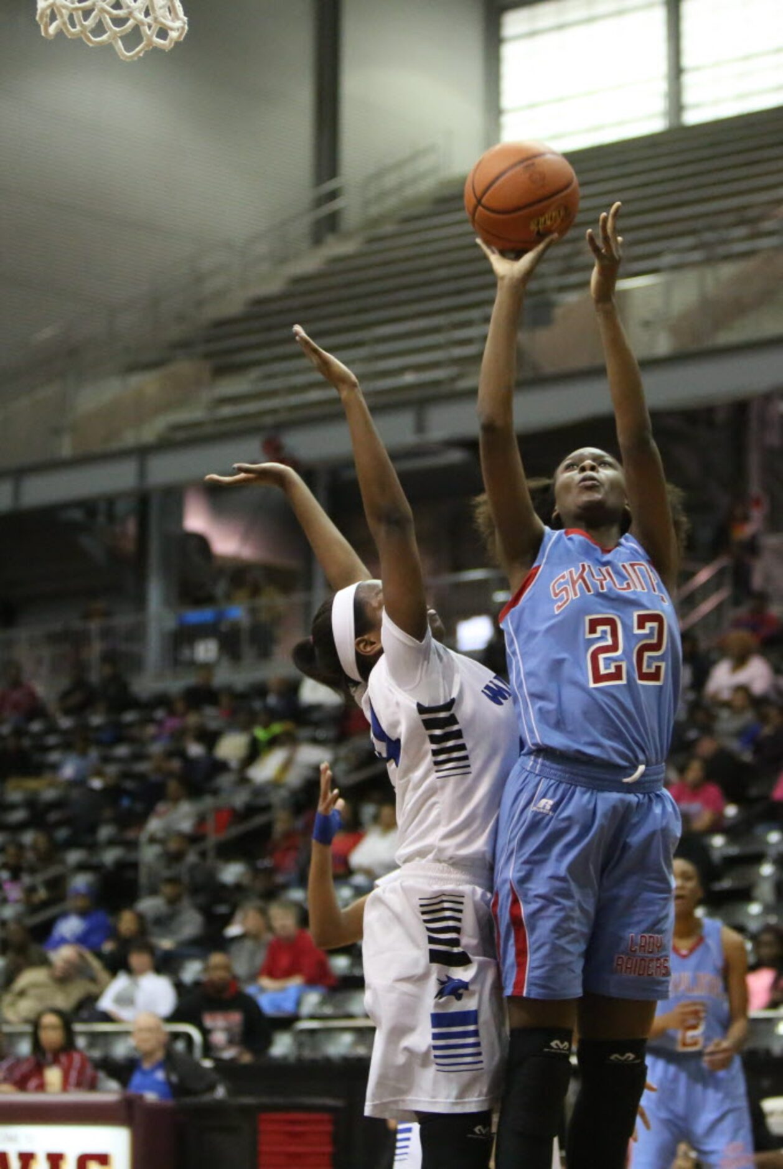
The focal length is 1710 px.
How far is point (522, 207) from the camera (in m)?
4.035
